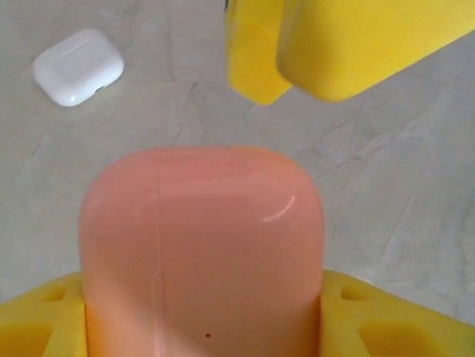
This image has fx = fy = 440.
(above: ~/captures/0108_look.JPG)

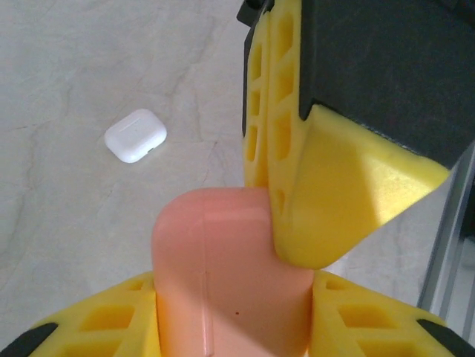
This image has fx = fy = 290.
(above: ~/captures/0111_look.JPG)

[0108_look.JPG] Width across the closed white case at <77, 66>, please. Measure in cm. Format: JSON {"value_cm": 5.9}
